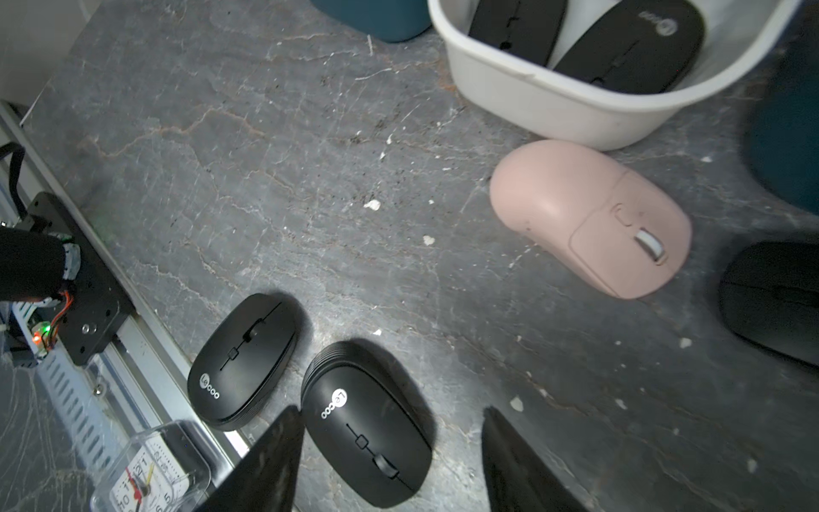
I need the distance between the fingertips and the white bin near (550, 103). Report lengths in cm. Answer: 16.3 cm
Determine if the black mouse near (240, 363) is positioned left of the end effector. Answer: Yes
Moving forward 19 cm along where it's aimed, does the hand stay short of the black mouse near (240, 363)? Answer: No
